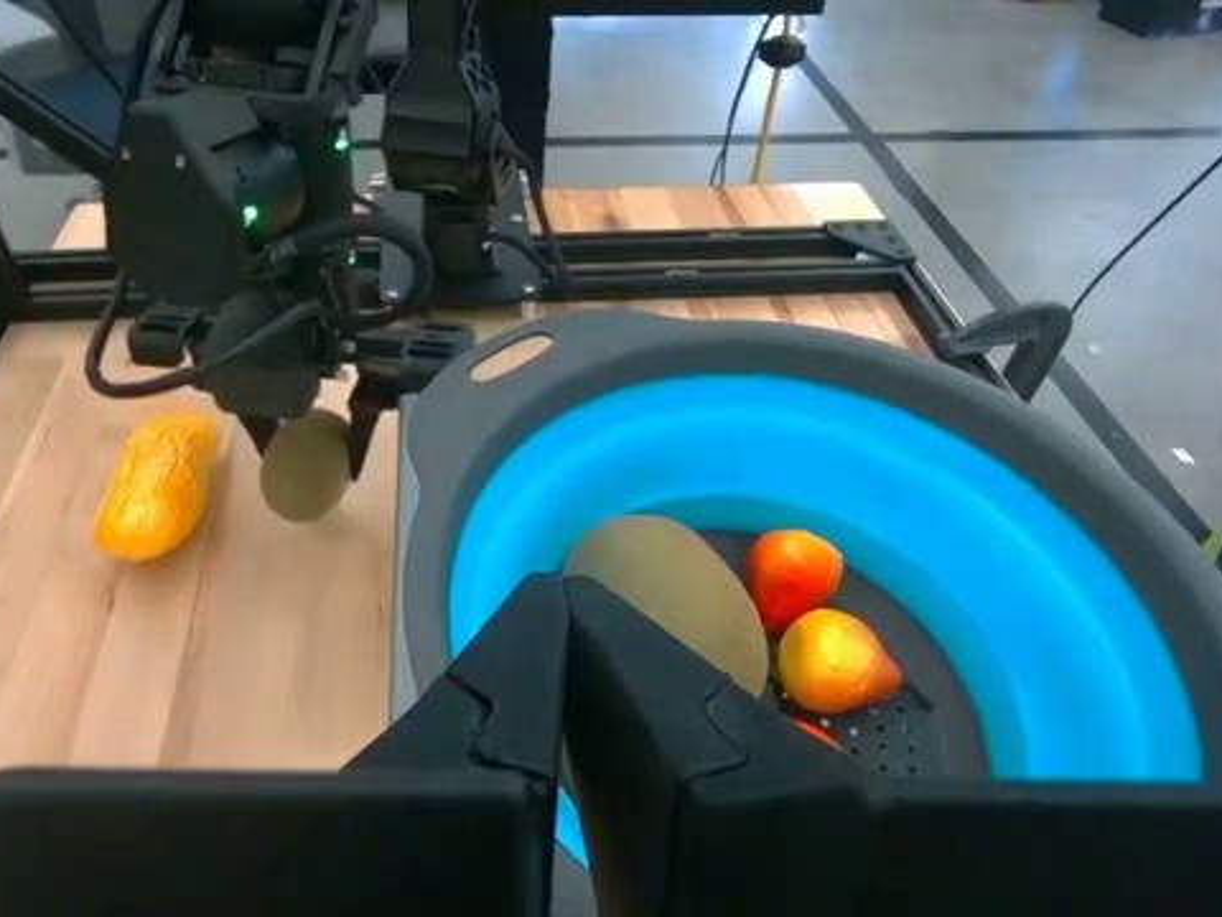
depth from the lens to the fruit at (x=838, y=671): 25.4 cm.
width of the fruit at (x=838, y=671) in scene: 3.3 cm.
